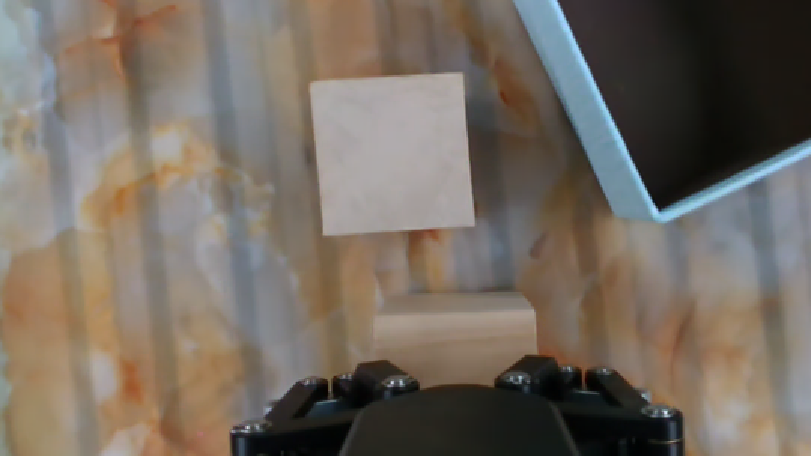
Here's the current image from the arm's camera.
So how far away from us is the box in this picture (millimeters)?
285

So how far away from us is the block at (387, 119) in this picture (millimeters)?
254

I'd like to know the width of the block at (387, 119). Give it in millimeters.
56

